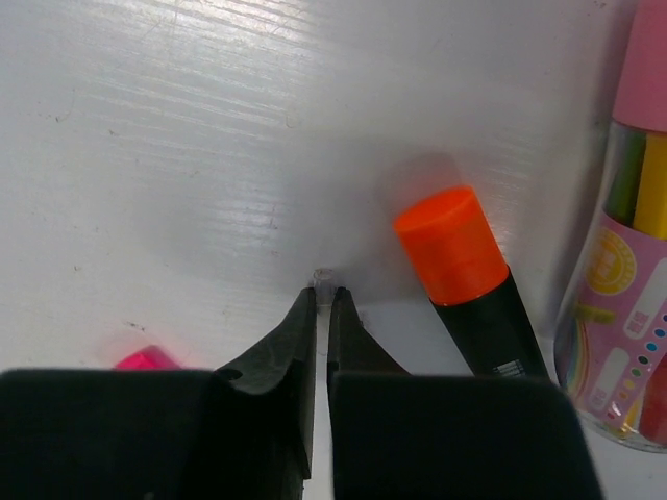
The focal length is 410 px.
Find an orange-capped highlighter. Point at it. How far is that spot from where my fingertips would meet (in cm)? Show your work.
Where the fingertips would meet: at (326, 299), depth ≈ 14.9 cm
Orange-capped highlighter: at (445, 234), depth ≈ 12.0 cm
Ahead = object depth − fingertip depth = 12.0 − 14.9 = -2.9 cm
Right of the fingertips ≈ 3.6 cm
Down from the fingertips ≈ -2.3 cm
Distance = √(ahead² + right² + down²) = √((-2.9)² + 3.6² + (-2.3)²) = 5.2 cm
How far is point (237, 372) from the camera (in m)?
0.075
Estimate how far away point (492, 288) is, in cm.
12.8
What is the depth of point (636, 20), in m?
0.096
